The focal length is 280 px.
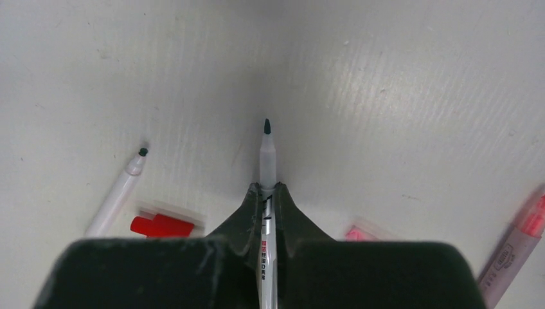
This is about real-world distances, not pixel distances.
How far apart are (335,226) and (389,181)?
0.039m

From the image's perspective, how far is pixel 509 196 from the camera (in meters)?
0.144

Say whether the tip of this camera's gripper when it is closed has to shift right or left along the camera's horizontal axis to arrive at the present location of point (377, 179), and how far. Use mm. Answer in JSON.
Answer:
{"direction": "right", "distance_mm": 56}

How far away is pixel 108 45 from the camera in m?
0.128

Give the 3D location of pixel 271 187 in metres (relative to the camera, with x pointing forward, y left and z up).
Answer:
(0.145, 0.001, -0.016)

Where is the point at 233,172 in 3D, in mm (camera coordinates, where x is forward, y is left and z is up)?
(149, 21, -8)

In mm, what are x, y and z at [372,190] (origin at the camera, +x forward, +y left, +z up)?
(148, -53, -18)

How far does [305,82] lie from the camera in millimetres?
129

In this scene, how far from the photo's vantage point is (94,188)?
0.160 metres

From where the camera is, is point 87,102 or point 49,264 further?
point 49,264

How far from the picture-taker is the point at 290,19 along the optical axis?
0.119 metres

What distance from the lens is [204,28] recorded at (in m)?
0.123

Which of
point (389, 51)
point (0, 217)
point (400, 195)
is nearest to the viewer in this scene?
point (389, 51)

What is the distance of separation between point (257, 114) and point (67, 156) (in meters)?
0.110

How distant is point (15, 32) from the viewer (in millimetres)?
129

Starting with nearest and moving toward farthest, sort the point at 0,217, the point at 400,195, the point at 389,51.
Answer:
the point at 389,51 → the point at 400,195 → the point at 0,217

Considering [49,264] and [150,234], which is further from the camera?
[49,264]

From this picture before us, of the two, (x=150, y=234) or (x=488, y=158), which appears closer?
(x=488, y=158)

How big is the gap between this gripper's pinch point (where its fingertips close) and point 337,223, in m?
0.044

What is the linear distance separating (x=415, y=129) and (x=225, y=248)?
0.410 feet

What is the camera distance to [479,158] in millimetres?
137

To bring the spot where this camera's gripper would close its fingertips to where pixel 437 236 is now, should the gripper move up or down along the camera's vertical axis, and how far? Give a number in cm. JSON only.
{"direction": "down", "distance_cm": 2.7}

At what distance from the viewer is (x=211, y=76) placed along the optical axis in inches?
5.15

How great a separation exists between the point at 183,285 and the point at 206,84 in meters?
0.114

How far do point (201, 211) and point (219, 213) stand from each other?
0.42 inches

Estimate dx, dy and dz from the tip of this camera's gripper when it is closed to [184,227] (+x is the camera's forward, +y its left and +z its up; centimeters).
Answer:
(1.2, 5.0, -2.3)

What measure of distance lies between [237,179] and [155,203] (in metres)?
0.052
